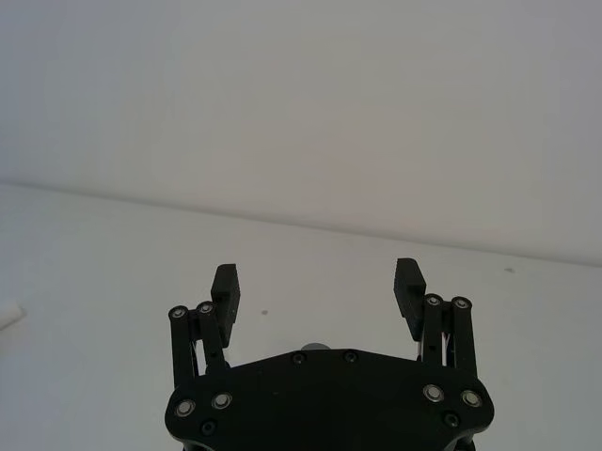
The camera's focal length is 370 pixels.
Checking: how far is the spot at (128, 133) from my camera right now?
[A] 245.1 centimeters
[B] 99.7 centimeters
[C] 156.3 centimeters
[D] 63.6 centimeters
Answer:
[D]
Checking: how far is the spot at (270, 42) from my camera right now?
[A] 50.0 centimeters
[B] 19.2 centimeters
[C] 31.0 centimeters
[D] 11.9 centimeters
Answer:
[A]
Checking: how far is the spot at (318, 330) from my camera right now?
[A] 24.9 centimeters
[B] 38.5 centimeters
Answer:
[B]
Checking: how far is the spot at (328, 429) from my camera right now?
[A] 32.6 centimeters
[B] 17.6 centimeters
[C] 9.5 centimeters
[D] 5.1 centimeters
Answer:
[C]
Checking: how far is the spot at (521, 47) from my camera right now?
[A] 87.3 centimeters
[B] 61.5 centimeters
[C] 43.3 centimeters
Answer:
[C]
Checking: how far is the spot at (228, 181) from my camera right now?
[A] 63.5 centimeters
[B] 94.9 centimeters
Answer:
[A]
